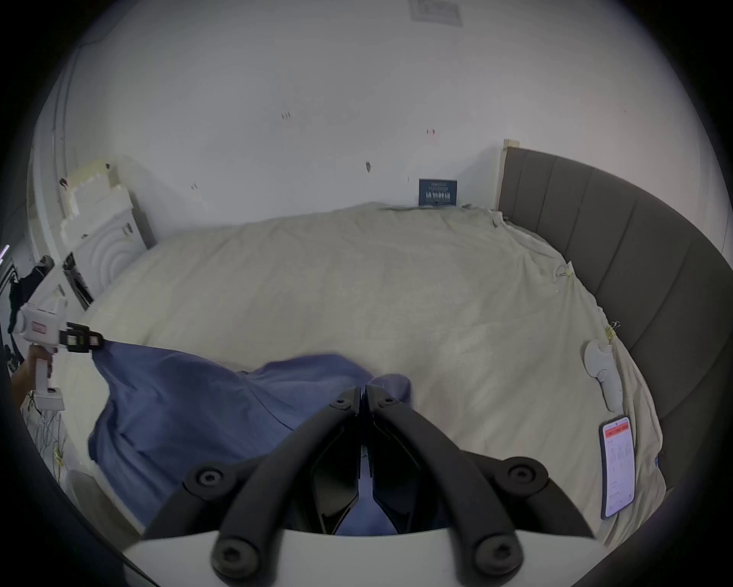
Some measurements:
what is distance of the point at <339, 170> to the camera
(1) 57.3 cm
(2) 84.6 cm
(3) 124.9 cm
2
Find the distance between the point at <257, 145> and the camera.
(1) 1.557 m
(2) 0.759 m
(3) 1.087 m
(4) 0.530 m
2
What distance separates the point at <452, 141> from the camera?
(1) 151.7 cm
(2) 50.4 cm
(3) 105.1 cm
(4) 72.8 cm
4
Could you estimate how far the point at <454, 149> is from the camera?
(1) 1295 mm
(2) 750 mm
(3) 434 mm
2
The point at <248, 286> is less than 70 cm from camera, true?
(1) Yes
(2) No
1
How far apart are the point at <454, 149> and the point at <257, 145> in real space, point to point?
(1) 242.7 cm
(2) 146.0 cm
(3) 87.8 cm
3
